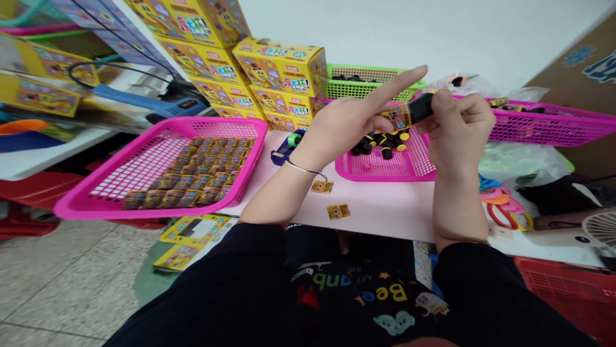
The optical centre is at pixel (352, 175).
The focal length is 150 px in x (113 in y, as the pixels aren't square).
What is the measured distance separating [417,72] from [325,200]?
347 mm

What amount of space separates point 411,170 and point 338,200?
24.8cm

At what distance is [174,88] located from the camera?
601 millimetres

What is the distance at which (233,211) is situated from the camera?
13.75 inches

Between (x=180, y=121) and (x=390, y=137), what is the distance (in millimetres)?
609

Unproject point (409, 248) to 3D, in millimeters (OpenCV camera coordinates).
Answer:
(184, 314, 492)

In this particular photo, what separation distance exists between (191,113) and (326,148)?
24.35 inches

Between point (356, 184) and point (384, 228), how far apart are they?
155mm

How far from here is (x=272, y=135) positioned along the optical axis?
0.535 metres

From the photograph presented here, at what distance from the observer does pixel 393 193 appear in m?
0.412

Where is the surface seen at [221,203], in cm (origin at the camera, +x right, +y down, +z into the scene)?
(-23.6, 7.0, 27.5)

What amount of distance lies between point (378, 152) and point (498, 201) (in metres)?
0.373

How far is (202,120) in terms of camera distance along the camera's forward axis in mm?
427

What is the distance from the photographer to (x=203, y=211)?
10.60 inches

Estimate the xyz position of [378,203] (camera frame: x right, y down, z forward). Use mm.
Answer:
(65, 100, 385)

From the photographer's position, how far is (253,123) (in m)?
0.437

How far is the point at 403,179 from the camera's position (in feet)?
1.097

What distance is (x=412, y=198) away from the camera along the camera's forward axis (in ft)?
1.326
